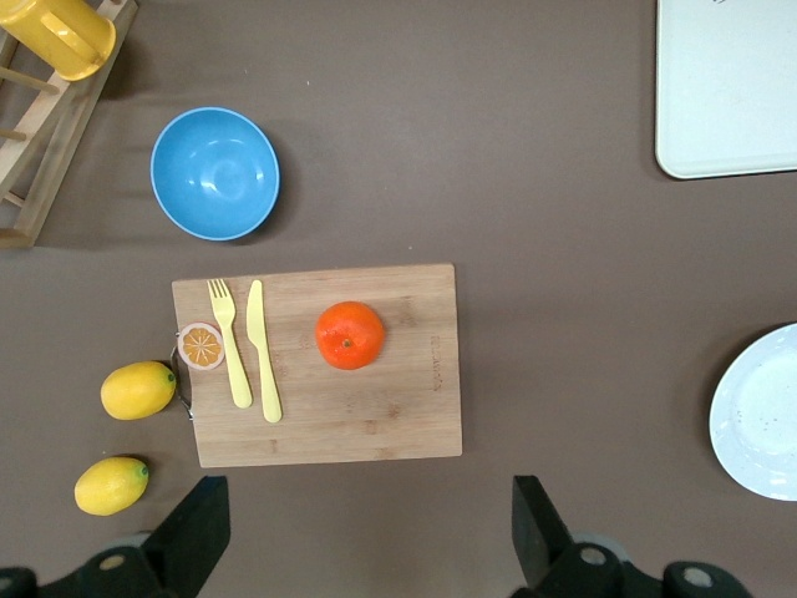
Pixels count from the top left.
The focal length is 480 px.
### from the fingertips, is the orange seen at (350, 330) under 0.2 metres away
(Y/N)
N

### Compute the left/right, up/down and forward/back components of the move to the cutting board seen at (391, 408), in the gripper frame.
left 0.003 metres, down 0.100 metres, forward 0.414 metres

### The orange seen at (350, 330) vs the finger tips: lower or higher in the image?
higher

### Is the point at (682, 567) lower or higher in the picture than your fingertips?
lower

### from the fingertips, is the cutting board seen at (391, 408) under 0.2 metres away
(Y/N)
N

